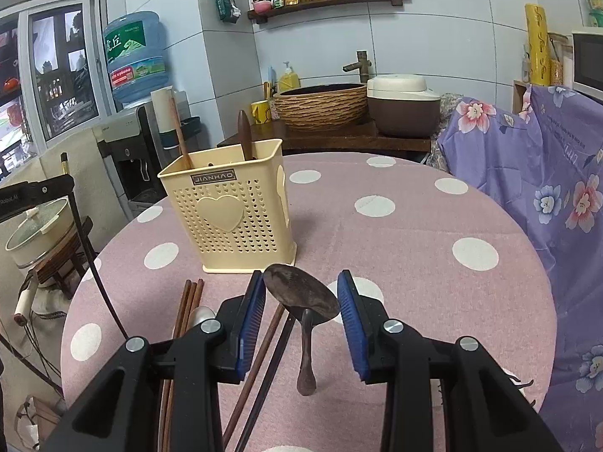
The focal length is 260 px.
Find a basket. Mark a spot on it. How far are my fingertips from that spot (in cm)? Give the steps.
Where the fingertips would meet: at (303, 283), depth ≈ 12.9 cm
Basket: at (234, 214), depth ≈ 28.2 cm
Forward = object depth - fingertip depth = 28.2 - 12.9 = 15.3 cm
Right of the fingertips ≈ -7.6 cm
Down from the fingertips ≈ -3.4 cm
Straight-line distance = √(forward² + right² + down²) = √(15.3² + (-7.6)² + (-3.4)²) = 17.4 cm
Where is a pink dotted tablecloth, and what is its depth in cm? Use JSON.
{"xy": [427, 214], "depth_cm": 38.5}
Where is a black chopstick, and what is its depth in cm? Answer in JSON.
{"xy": [273, 365], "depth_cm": 21.4}
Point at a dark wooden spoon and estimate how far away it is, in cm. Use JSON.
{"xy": [303, 307], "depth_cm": 11.2}
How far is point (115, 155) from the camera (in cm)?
91.7
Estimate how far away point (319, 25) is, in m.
0.985
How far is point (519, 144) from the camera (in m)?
0.562
